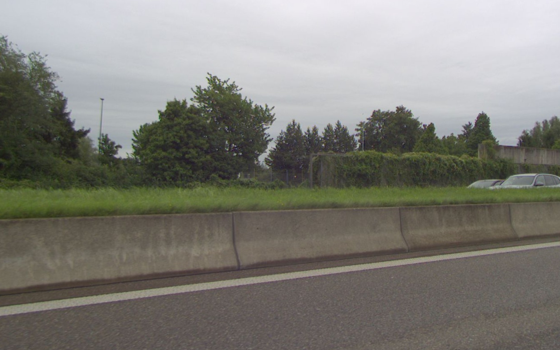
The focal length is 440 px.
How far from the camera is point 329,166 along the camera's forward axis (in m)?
43.7

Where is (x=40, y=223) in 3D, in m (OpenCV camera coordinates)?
(-2.92, 0.56, 5.37)

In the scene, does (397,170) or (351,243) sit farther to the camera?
(397,170)

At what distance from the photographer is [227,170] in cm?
4060

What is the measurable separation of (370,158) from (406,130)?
91.1ft

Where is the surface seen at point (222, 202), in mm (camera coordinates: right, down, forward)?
(-901, 412, 6845)

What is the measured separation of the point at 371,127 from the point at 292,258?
67631 millimetres

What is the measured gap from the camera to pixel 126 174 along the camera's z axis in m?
35.2

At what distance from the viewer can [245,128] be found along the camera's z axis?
41793mm

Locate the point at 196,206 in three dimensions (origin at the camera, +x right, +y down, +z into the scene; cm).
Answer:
(-125, 45, 658)

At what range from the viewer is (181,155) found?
39426 mm

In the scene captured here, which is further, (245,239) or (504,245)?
(504,245)

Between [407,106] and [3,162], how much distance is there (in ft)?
226

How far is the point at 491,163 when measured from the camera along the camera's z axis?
56087mm

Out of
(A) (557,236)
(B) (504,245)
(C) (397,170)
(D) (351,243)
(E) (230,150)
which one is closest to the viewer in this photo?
(D) (351,243)

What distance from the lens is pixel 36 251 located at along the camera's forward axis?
5.35m

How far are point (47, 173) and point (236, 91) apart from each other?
57.5ft

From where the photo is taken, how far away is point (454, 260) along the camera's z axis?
23.9 feet

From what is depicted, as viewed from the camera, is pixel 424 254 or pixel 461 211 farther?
pixel 461 211

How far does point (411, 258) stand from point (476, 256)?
4.09ft

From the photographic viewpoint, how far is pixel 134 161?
128 feet

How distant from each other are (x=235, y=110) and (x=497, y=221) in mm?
33947

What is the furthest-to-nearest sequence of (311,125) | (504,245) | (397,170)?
(311,125)
(397,170)
(504,245)
